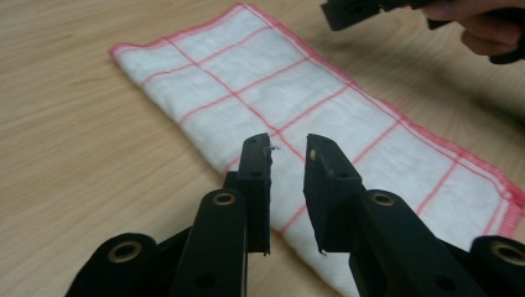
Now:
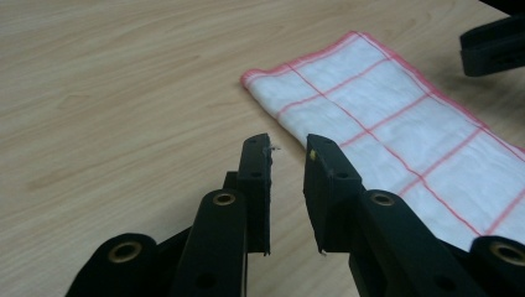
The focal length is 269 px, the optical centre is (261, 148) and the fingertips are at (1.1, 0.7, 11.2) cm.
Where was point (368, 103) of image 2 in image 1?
[241, 68]
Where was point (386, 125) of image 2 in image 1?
[255, 88]
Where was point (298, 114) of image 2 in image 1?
[160, 82]
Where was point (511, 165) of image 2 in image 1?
[373, 116]
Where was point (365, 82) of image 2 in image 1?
[242, 49]
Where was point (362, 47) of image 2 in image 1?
[245, 18]
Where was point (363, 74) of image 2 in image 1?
[242, 43]
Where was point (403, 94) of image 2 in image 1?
[279, 59]
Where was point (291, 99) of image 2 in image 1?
[158, 69]
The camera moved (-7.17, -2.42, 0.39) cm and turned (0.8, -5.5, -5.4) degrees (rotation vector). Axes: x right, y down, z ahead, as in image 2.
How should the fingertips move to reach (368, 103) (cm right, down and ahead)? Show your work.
Match in image 1: (241, 68)
Lens distortion: small
With the camera's turn undone = (241, 68) rotated by (-0.8, 5.5, 5.4) degrees = (274, 72)
Shift in x = 274 - 368 = -94 px
Pixels from centre = 274 - 261 = 13 px
Depth = (focal length · move right - pixels from centre · move ahead) / shift = (269 · (-7.17) - 13 · 0.39) / (-94) = (-1928.73 - 5.07) / (-94) = -1933.8 / (-94) = 20.6 cm
Right of the camera = (x - centre x) · depth / focal length = (368 - 261) · 20.6 / 269 = 8.2 cm
Down from the camera = (y - centre y) · depth / focal length = (103 - 148) · 20.6 / 269 = -3.4 cm
Offset = (right, down, depth) - fingertips = (8.2, -3.4, 20.6) - (1.1, 0.7, 11.2) = (7.1, -4.1, 9.4) cm
Between the fingers? no
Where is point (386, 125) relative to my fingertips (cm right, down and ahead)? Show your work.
Match in image 1: (255, 88)
Lens distortion: small
With the camera's turn undone = (255, 88) rotated by (-0.8, 5.5, 5.4) degrees = (286, 93)
Shift in x = 286 - 386 = -100 px
Pixels from centre = 286 - 261 = 25 px
Depth = (focal length · move right - pixels from centre · move ahead) / shift = (269 · (-7.17) - 25 · 0.39) / (-100) = (-1928.73 - 9.75) / (-100) = -1938.48 / (-100) = 19.4 cm
Right of the camera = (x - centre x) · depth / focal length = (386 - 261) · 19.4 / 269 = 9.0 cm
Down from the camera = (y - centre y) · depth / focal length = (125 - 148) · 19.4 / 269 = -1.7 cm
Offset = (right, down, depth) - fingertips = (9.0, -1.7, 19.4) - (1.1, 0.7, 11.2) = (7.9, -2.4, 8.2) cm
Between the fingers? no
